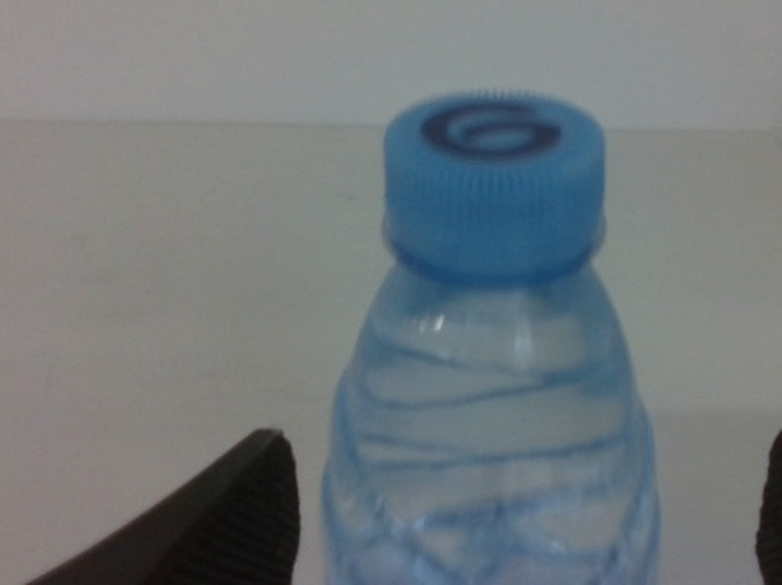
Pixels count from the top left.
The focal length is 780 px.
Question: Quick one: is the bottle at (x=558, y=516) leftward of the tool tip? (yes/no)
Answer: no

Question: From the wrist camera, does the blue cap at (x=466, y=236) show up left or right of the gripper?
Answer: left

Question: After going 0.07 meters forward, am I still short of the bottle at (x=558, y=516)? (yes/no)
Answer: yes

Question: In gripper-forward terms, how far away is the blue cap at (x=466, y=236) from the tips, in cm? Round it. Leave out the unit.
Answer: 28

